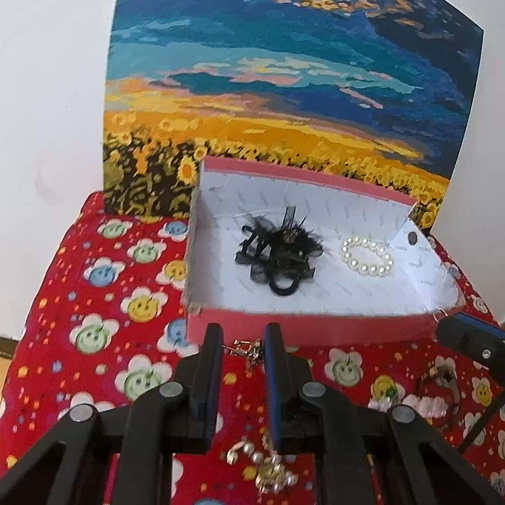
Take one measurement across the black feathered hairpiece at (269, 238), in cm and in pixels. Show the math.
Physical size ~ 8.4 cm
Opposite edges: (250, 216), (303, 279)
Size in the image = sqrt((303 - 250)**2 + (279 - 216)**2) = 82 px
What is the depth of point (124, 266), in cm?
27.3
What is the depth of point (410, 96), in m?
0.29
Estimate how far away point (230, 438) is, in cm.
16.9
